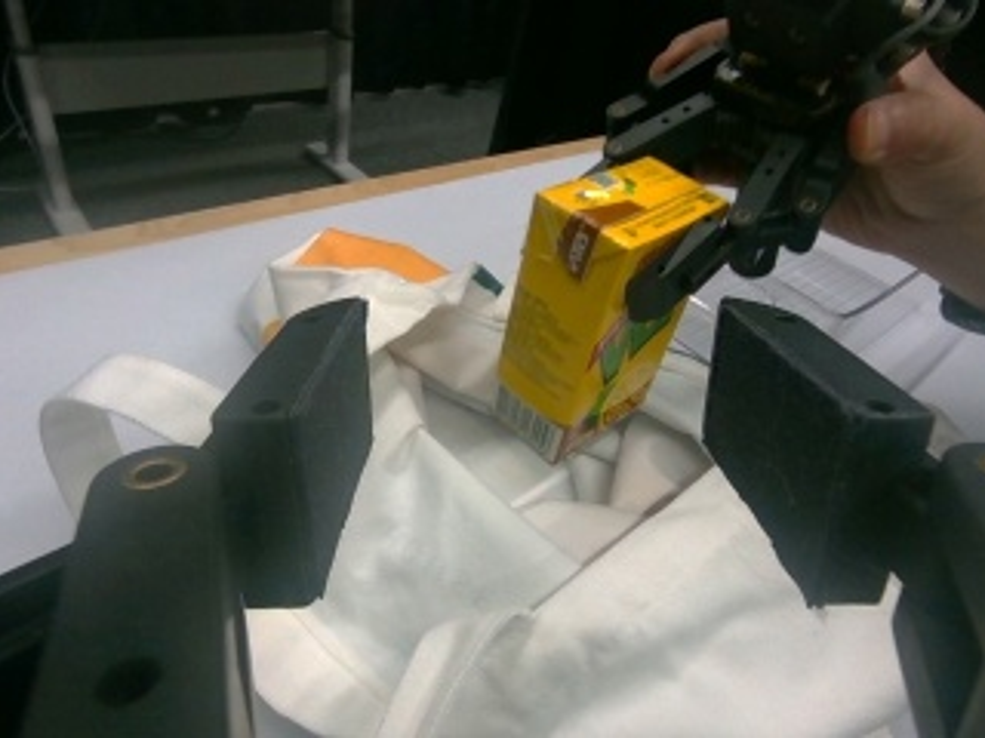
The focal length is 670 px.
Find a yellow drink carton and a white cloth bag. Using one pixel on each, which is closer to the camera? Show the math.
Yellow drink carton: pixel (583, 355), depth: about 24.1 cm
White cloth bag: pixel (564, 601), depth: about 21.7 cm
Compare the depths: 21.7 < 24.1
Answer: white cloth bag
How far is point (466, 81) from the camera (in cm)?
263.5
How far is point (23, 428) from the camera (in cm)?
30.8
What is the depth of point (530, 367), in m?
0.263
